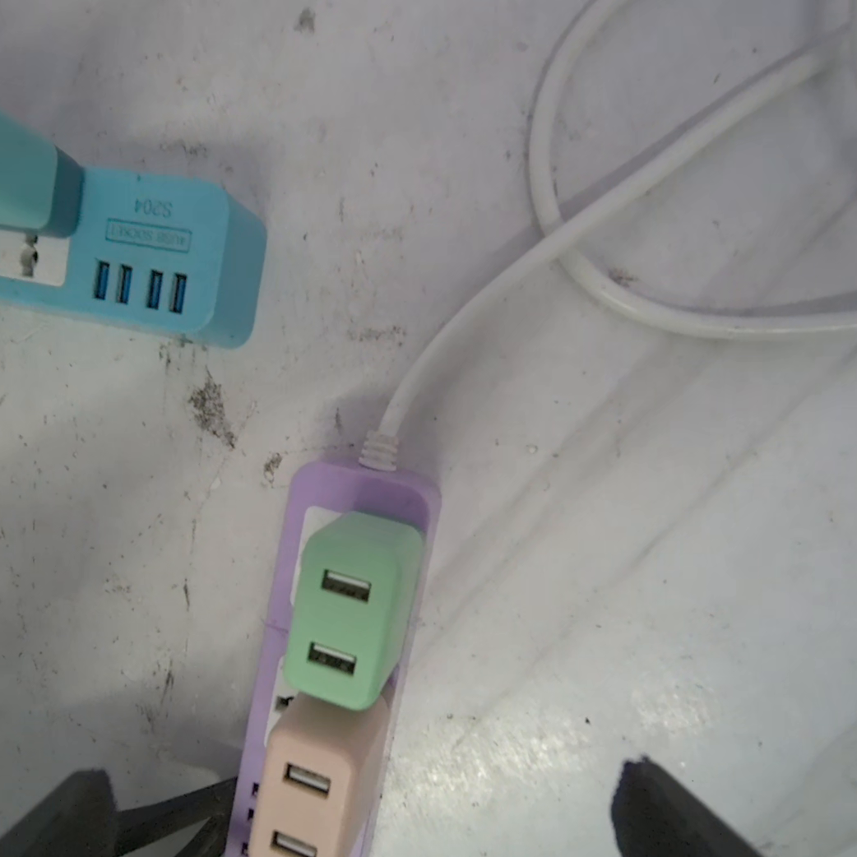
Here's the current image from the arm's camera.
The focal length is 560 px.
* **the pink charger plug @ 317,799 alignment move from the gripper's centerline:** left: 1 centimetre, down: 5 centimetres
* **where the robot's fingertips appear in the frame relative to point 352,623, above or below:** below
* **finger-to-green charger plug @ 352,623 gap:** 6 centimetres
